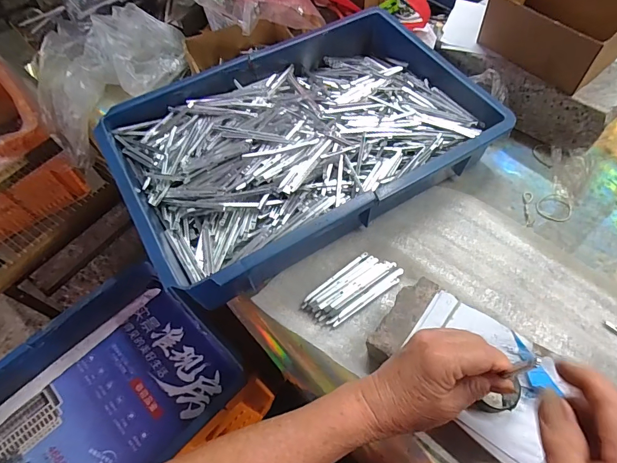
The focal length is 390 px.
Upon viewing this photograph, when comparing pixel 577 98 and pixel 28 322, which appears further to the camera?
pixel 28 322

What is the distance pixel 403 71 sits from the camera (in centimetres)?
53.9

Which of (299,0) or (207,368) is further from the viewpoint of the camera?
(207,368)

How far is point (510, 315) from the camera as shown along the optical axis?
15.33 inches

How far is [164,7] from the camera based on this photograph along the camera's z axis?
0.675m

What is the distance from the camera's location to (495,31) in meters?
0.479

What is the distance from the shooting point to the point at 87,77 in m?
0.566

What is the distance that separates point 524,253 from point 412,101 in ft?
0.784

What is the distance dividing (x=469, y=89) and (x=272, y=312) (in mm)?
367

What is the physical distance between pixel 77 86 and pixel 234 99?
23.5 centimetres

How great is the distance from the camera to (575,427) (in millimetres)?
207

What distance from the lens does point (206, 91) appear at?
0.515 m

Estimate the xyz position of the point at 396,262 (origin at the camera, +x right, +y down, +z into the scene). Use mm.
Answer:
(100, 34, 431)

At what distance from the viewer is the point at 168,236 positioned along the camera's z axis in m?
0.425

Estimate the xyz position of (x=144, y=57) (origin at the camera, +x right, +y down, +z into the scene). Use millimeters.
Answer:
(-246, -263, 609)

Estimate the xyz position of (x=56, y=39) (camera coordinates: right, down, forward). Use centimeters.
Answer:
(-39.3, -30.1, 64.1)

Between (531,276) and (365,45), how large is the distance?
400 millimetres

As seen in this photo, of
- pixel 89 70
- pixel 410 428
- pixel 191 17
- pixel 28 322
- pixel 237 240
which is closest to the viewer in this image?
pixel 410 428

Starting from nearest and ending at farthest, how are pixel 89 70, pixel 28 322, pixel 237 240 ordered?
pixel 237 240 → pixel 89 70 → pixel 28 322

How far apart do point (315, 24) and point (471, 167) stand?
32.9 centimetres

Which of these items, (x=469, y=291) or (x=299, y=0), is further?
(x=299, y=0)

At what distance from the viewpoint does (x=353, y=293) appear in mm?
411

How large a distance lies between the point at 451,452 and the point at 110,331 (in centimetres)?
57.4
